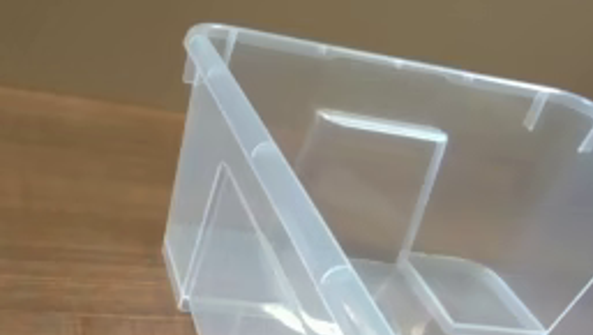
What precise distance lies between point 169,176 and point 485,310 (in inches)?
8.92

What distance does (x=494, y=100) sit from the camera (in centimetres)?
51.1

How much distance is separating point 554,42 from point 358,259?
32.0cm

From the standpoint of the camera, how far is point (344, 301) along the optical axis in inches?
9.07

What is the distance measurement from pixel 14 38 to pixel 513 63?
43.5 centimetres

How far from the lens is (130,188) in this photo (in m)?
0.503

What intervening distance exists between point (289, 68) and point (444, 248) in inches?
7.45

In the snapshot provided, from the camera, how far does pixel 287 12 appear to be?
61.9 centimetres

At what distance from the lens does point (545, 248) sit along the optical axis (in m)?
0.525

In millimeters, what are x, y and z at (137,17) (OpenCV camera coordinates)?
(-125, -118, 578)

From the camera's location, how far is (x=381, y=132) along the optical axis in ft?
1.583

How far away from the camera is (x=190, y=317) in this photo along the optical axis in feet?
1.324

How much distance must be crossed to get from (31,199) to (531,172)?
32.8cm

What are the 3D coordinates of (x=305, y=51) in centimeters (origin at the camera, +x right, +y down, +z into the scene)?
(0.3, -6.7, 44.8)

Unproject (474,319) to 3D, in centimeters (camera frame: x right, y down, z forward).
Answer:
(10.6, 9.5, 49.8)

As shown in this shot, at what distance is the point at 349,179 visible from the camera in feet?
1.608

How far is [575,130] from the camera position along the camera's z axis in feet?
1.693
